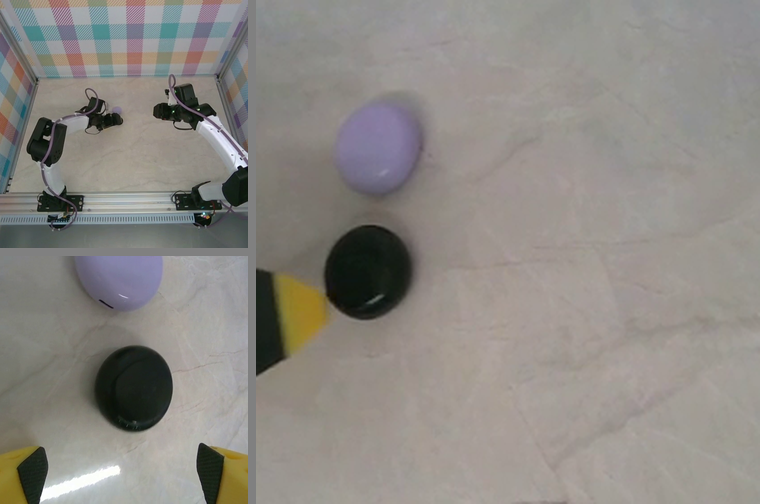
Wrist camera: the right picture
[request] need width of the lilac case at (376, 145)
Use centimeters. Answer in a sentence.
[reply] Measured across, the lilac case at (376, 145) comes to 4.9 centimetres.
[request] Along the viewing direction, how far away is the lilac case at (376, 145) in centimeters? Answer in a sentence.
[reply] Along the camera's viewing axis, the lilac case at (376, 145) is 36.6 centimetres out.
